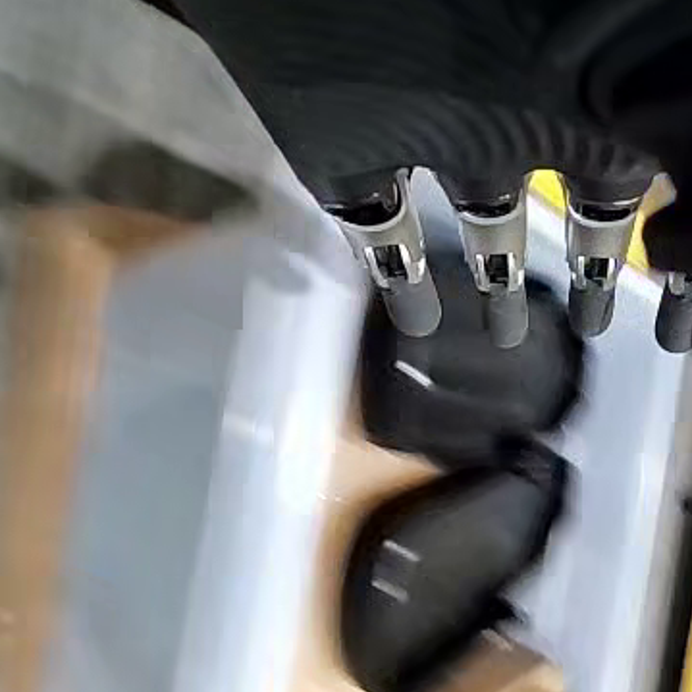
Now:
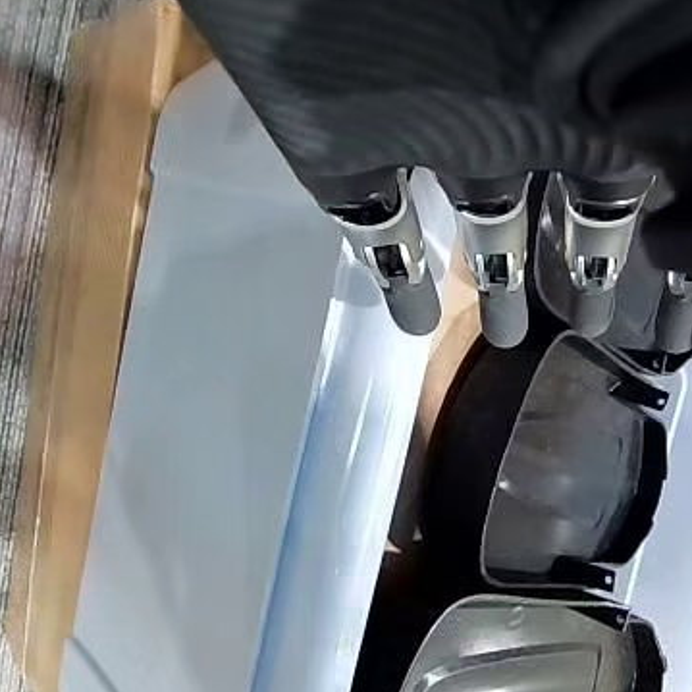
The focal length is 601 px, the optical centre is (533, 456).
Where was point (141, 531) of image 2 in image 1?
[91, 656]
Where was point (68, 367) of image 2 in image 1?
[13, 503]
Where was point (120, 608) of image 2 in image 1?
out of view
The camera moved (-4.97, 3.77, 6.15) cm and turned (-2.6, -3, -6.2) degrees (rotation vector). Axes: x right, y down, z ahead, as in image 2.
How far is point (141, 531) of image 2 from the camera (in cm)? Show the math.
In image 1: (91, 656)
Lens distortion: small
Corrected for the turn = (91, 656) rotated by (2.6, 3, 6.2) degrees = (126, 575)
Disparity in y = 575 − 531 = 44 px
Pixels from centre = 575 − 456 = 119 px
Depth = (focal length × move down − pixels from centre × move ahead) ÷ disparity = (601 × 3.77 − 119 × 6.15) ÷ 44 = (2265.77 − 731.85) ÷ 44 = 1533.92 ÷ 44 = 34.9 cm
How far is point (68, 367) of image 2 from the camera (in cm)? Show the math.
In image 1: (13, 503)
Lens distortion: small
Corrected for the turn = (13, 503) rotated by (2.6, 3, 6.2) degrees = (65, 422)
Disparity in y = 422 − 367 = 55 px
Pixels from centre = 422 − 456 = -34 px
Depth = (focal length × move down − pixels from centre × move ahead) ÷ disparity = (601 × 3.77 − (-34) × 6.15) ÷ 55 = (2265.77 − (-209.1)) ÷ 55 = 2474.87 ÷ 55 = 45.0 cm
